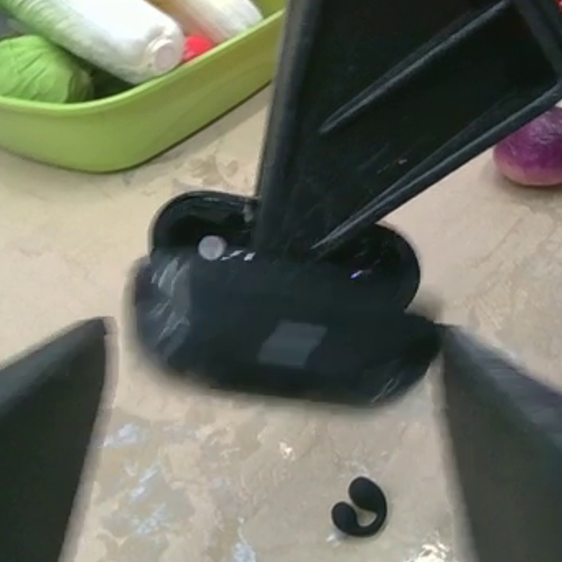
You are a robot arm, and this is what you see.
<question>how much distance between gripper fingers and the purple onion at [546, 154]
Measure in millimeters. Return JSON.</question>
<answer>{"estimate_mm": 386}</answer>
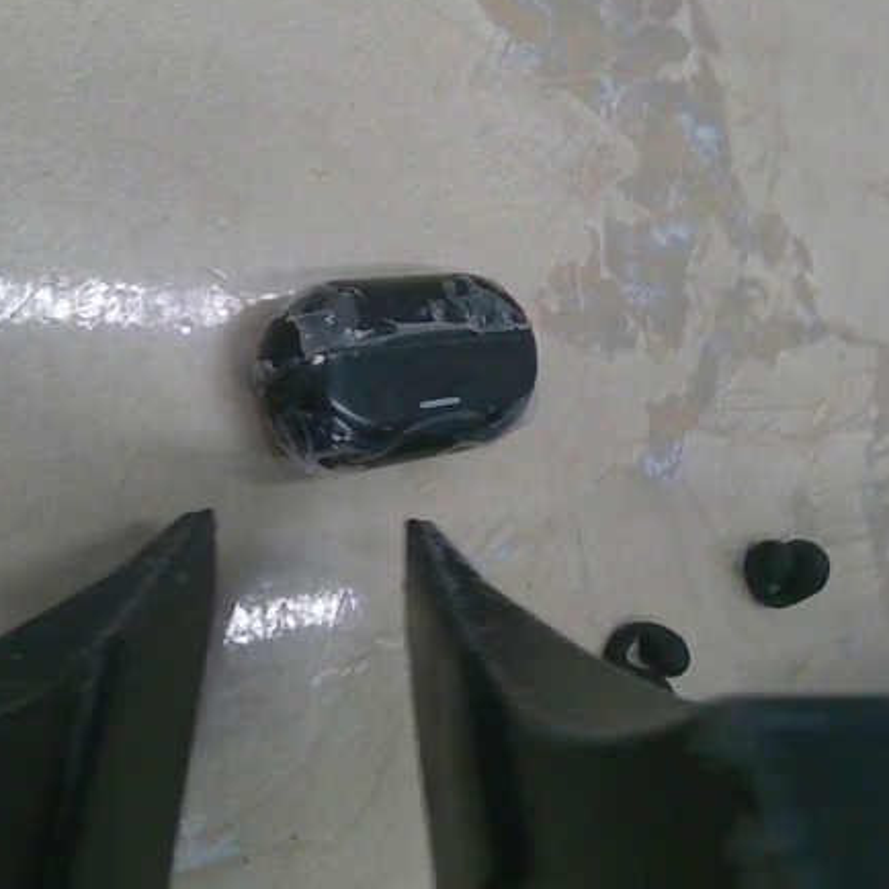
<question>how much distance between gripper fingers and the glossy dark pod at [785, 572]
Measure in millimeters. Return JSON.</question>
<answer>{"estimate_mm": 175}</answer>
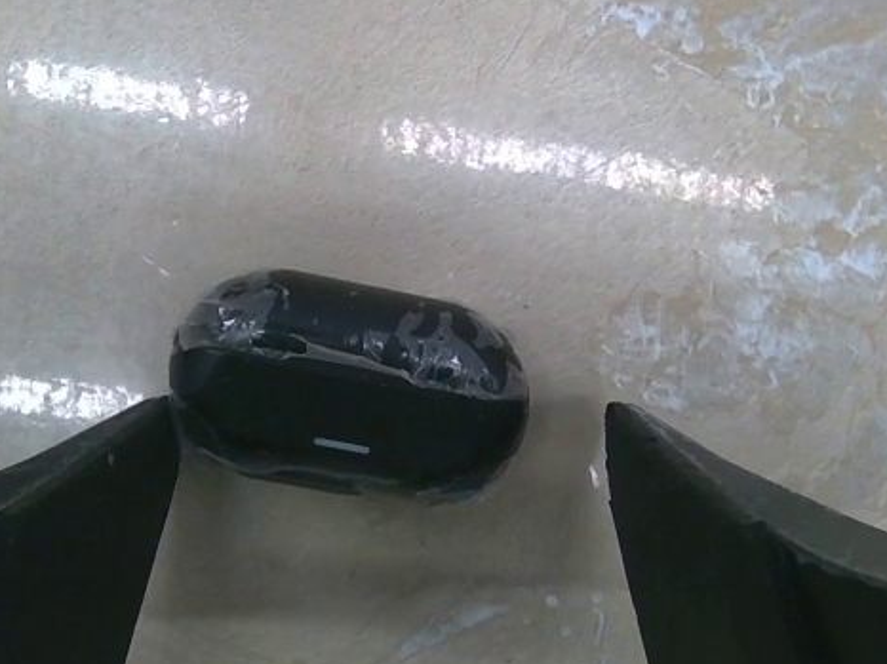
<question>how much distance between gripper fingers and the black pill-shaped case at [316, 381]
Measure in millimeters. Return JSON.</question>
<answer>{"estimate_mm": 25}</answer>
